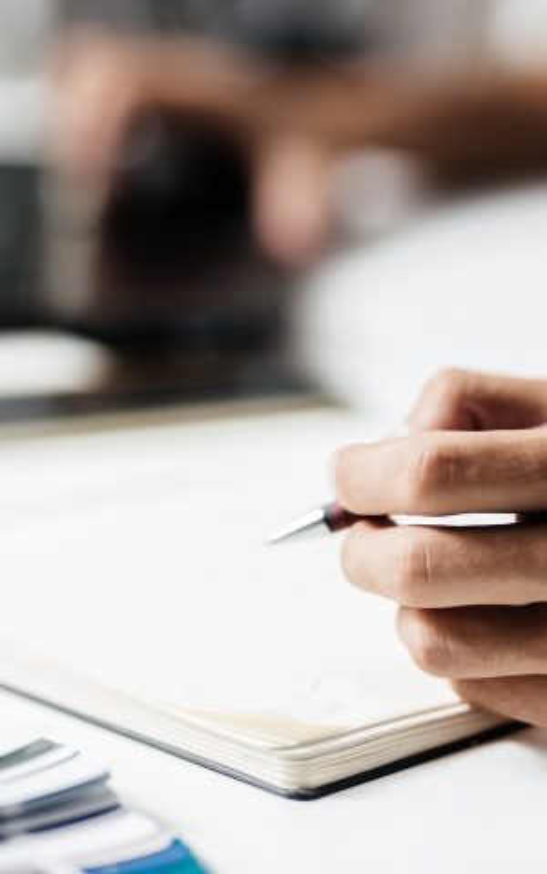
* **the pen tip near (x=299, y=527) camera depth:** 47.2 centimeters
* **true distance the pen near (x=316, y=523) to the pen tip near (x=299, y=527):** 0.5 centimeters
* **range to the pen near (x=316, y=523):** 47.0 centimeters
